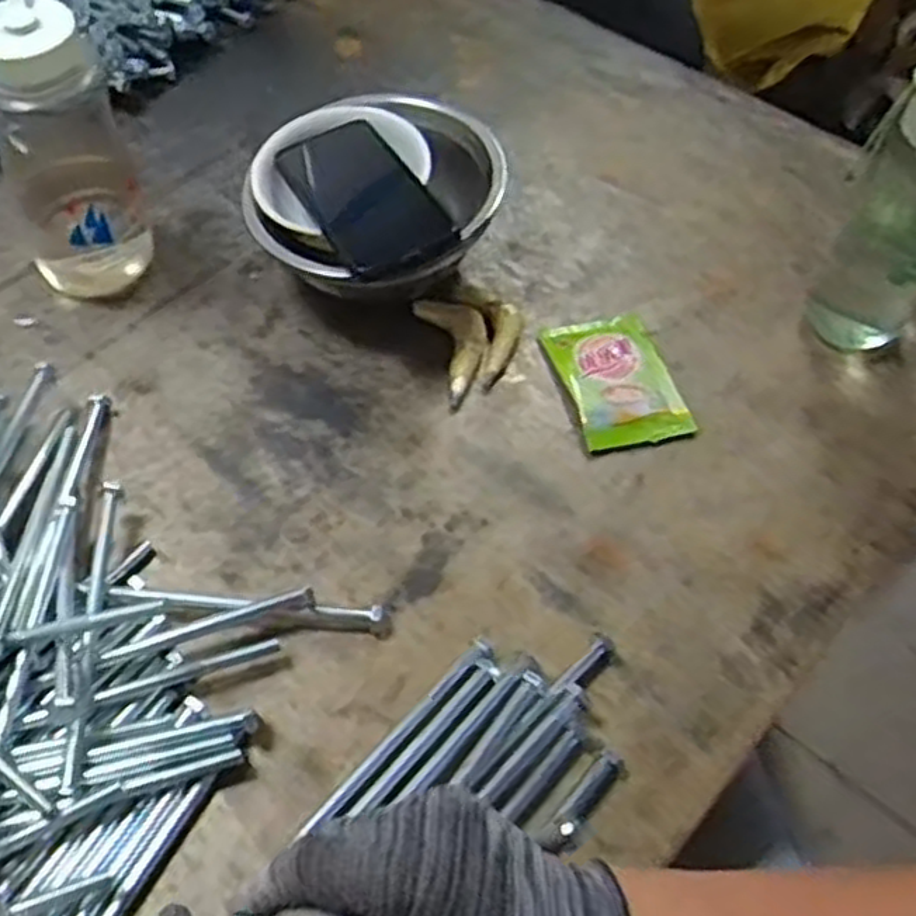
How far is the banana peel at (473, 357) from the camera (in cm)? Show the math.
Endpoints: (454, 286), (493, 385)
Physical size ≈ 7.9 cm
Apparent size = √((493 - 454)² + (385 - 286)²) = 106 px
Focal length ≈ 950 px
Distance from the camera = focal length × physical size / apparent size = 950 × 7.9 / 106 = 70.8 cm
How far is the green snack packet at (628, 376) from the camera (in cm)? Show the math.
Endpoints: (588, 322), (644, 446)
Physical size ≈ 9.7 cm
Apparent size = √((644 - 588)² + (446 - 322)²) = 136 px
Distance from the camera = focal length × physical size / apparent size = 950 × 9.7 / 136 = 67.8 cm
